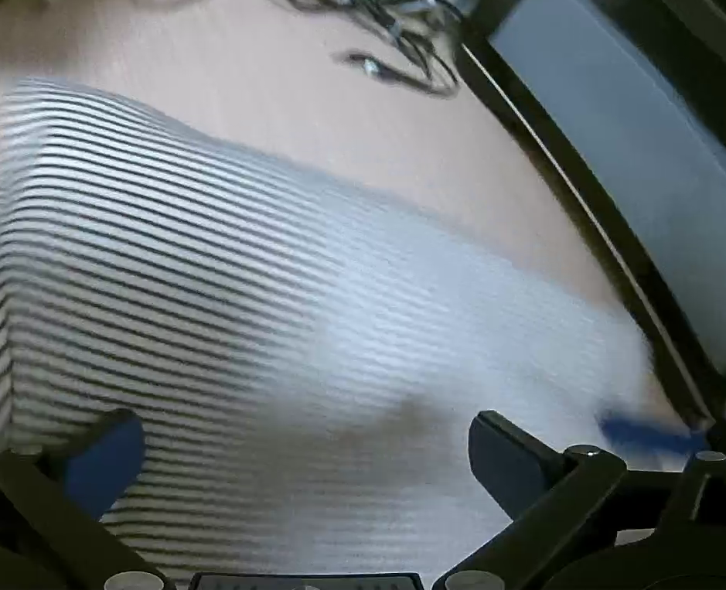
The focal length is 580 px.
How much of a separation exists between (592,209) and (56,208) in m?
0.371

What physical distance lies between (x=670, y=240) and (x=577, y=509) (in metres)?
0.333

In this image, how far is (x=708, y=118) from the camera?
32.4 centimetres

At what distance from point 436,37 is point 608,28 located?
157mm

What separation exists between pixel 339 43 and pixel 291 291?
0.965ft

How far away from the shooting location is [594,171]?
39.8 centimetres

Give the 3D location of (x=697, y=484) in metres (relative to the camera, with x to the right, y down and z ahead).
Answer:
(0.055, 0.031, 0.080)

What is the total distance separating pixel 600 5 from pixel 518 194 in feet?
0.536

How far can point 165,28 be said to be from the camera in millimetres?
299

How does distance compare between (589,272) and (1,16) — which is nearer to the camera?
(1,16)

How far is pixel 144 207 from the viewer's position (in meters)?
0.138

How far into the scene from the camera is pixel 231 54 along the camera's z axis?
0.316 meters

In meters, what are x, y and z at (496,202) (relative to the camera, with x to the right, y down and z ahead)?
(0.088, -0.060, 0.371)

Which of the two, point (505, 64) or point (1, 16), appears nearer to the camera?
point (1, 16)

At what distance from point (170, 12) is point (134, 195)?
23.5 centimetres

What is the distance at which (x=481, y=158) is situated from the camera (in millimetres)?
397

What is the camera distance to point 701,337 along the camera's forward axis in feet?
1.116

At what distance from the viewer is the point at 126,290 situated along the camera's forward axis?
129mm

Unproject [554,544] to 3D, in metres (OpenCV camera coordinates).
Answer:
(0.027, 0.034, 0.072)

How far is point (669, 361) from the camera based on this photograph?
36.3cm

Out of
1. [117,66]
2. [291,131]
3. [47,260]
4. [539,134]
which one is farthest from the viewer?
[539,134]

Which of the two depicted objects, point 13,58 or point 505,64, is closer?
point 13,58

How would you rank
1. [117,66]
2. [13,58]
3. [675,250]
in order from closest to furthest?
[13,58] < [117,66] < [675,250]
